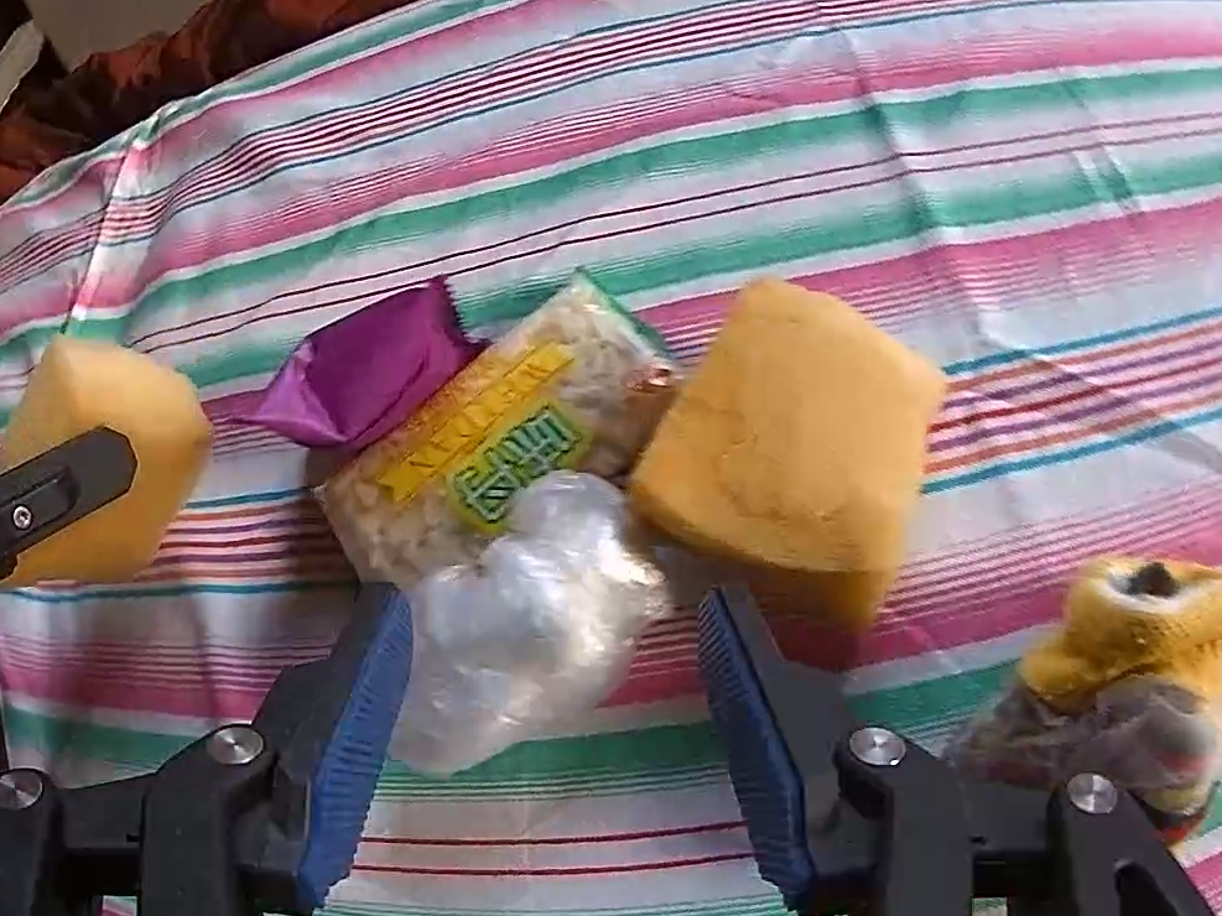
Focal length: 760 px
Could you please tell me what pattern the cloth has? The cloth has a pattern of multicoloured stripes, including pink, green and white.
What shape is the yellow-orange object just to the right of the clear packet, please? It is a chunky block with roughly four-sided faces and rounded edges.
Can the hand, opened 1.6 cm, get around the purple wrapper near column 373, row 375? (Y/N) N.
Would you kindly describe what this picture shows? A gripper with blue-padded fingers is held over a cloth on which lie crumpled clear plastic, a packet with a yellow and green label, a shiny wrapper, two yellow-orange blocks and a fuzzy yellow and grey item.
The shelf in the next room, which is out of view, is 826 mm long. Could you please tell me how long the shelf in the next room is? The shelf in the next room is 826 mm long.
